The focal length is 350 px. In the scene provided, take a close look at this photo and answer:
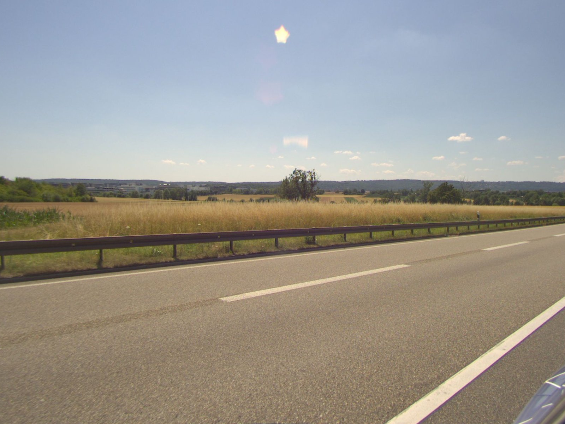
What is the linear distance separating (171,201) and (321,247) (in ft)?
21.2

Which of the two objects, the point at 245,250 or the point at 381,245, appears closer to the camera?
the point at 245,250

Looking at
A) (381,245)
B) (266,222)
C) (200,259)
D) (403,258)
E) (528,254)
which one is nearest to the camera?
(200,259)

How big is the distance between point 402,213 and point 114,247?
20.7 m

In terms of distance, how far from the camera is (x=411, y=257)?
11242 millimetres

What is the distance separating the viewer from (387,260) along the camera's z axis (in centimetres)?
1042

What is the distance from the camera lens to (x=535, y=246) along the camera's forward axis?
15033 millimetres

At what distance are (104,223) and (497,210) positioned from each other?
126 feet

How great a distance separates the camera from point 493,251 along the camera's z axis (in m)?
13.0

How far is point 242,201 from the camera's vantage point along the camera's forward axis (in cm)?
1795

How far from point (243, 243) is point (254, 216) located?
4.15 meters

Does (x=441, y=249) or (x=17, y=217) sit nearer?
(x=441, y=249)

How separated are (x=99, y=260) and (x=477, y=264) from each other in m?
10.1

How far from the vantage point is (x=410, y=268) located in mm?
9077

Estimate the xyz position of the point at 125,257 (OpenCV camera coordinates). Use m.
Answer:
(-4.22, 1.16, 9.34)

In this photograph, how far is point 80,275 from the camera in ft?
26.0

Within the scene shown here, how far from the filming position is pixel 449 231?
22373mm

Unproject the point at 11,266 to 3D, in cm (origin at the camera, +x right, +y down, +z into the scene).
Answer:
(-609, 118, 775)

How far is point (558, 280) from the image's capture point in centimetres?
771

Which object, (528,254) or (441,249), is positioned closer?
(528,254)

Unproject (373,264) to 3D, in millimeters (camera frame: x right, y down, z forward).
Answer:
(2506, 1388, 9776)

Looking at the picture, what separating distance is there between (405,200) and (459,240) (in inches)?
572

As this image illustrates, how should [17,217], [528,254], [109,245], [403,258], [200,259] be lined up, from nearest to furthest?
[109,245]
[200,259]
[403,258]
[528,254]
[17,217]
